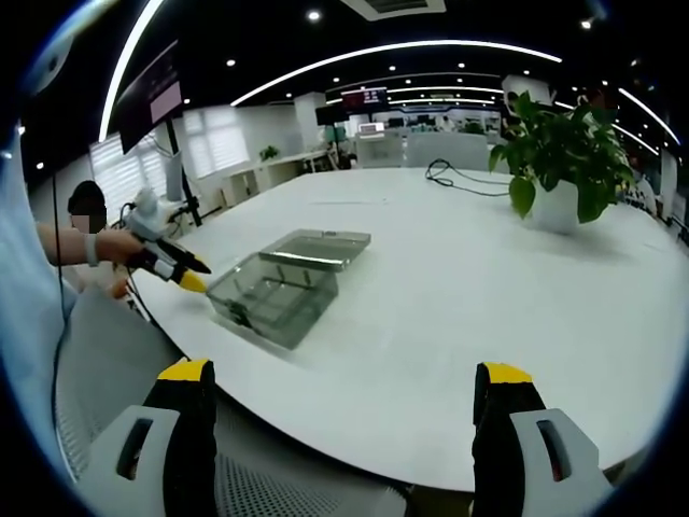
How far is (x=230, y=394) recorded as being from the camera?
0.190m

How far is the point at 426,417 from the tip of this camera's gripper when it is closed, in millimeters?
95

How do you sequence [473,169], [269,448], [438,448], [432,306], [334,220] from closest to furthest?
[438,448]
[269,448]
[432,306]
[334,220]
[473,169]

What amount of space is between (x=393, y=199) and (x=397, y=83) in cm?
591.9

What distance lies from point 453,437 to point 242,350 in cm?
24.3

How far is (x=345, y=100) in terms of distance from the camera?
2.294 m

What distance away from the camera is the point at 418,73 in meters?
3.660

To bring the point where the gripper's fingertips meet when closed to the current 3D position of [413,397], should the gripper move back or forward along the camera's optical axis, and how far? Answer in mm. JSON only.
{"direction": "forward", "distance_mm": 43}

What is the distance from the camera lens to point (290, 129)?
5567 millimetres

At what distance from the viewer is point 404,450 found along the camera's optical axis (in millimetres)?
129

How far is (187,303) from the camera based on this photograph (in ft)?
1.133

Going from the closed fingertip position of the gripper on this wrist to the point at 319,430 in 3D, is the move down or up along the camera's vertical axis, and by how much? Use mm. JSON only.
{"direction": "down", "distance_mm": 80}

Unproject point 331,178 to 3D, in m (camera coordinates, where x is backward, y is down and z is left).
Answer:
(-1.095, -0.430, 0.073)

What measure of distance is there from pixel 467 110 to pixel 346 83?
10.533 feet

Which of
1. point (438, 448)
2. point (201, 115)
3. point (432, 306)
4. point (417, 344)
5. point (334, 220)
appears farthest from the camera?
point (201, 115)

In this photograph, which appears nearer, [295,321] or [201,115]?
[295,321]

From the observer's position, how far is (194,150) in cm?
365.0

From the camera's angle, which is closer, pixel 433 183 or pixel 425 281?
pixel 425 281

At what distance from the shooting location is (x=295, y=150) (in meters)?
5.635

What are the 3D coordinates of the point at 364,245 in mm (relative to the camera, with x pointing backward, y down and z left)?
(-373, -30, -31)

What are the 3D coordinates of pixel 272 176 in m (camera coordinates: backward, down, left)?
(-3.652, -1.529, 1.270)

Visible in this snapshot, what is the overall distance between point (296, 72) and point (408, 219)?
4954 mm

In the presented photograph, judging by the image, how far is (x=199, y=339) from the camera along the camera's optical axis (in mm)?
264

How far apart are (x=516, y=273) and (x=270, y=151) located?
454.2 centimetres

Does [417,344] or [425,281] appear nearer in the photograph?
[417,344]

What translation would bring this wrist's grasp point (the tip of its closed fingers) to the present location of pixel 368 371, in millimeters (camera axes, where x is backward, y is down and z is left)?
(-77, 42, -18)

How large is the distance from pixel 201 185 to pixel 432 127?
5.847m
